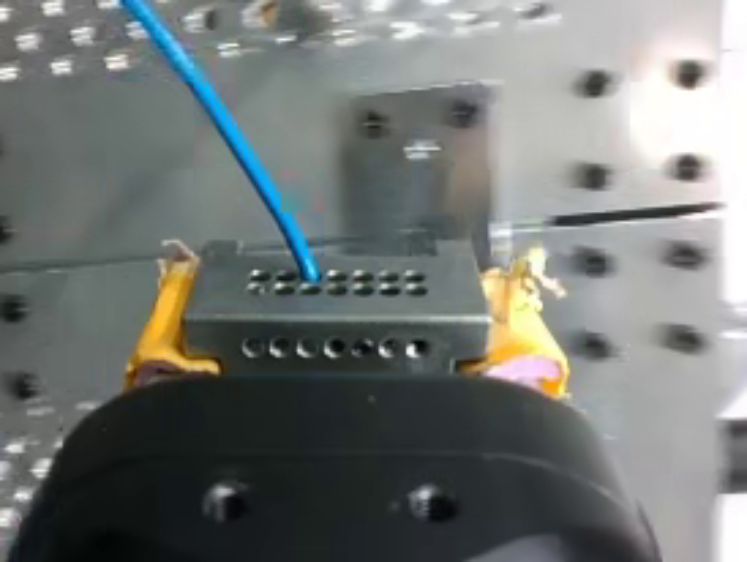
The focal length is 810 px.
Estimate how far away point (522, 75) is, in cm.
27.4
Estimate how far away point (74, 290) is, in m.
0.305
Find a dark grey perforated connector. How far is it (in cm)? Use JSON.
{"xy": [331, 298], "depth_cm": 11.7}
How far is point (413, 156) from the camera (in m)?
0.279
